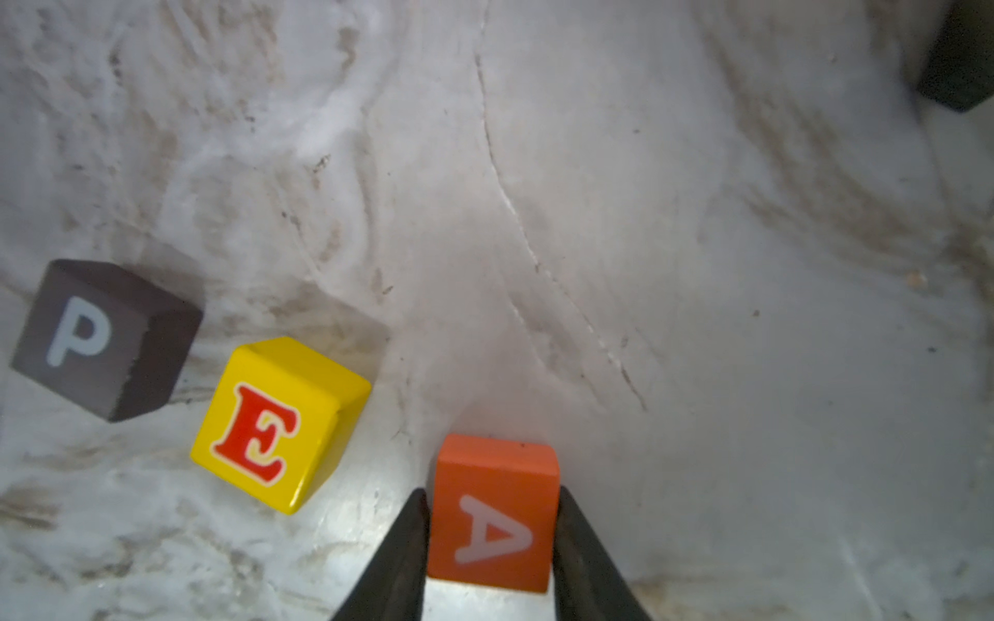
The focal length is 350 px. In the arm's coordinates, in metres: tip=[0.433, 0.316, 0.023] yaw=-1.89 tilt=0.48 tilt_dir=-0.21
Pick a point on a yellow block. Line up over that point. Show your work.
Yellow block: pixel (288, 402)
Where the gripper would land: (491, 506)
Offset right in the image ≈ -0.047 m
Offset up in the image ≈ 0.030 m
Image right, in the arm's axes = (cos(yaw), sin(yaw)) = (cos(-1.89), sin(-1.89)) = (-0.314, -0.949)
Image up, in the arm's axes = (-sin(yaw), cos(yaw)) = (0.949, -0.314)
Move = offset right × image right + offset up × image up = -0.047 × (-0.314, -0.949) + 0.030 × (0.949, -0.314) = (0.043, 0.035) m
New position = tip + move = (0.433, 0.316) + (0.043, 0.035) = (0.476, 0.351) m
Distance to move = √(0.043² + 0.035²) = 0.055 m
Lined up to begin with (within 0.02 m)? 0.055 ≥ 0.02, so no
